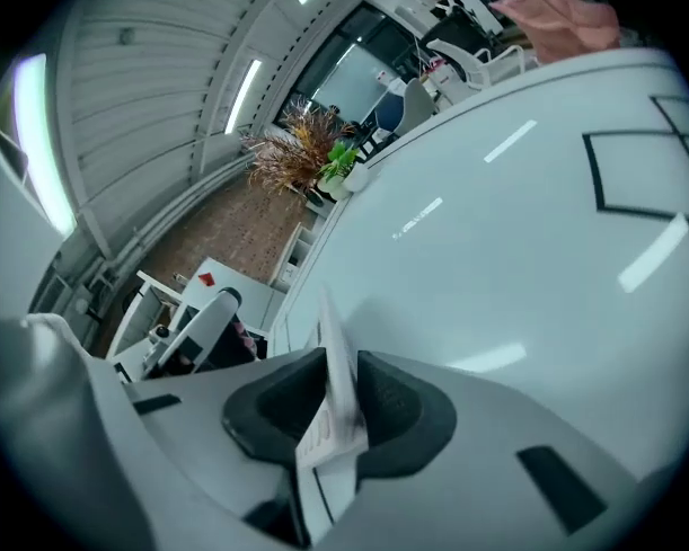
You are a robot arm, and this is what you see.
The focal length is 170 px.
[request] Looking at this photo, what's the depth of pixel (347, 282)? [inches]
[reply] Around 8.3 in
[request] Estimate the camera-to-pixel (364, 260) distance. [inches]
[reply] Around 7.8 in
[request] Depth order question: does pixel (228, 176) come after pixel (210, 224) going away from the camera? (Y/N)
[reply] Y
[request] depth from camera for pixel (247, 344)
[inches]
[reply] Around 7.0 in
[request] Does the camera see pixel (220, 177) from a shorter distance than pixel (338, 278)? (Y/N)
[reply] N
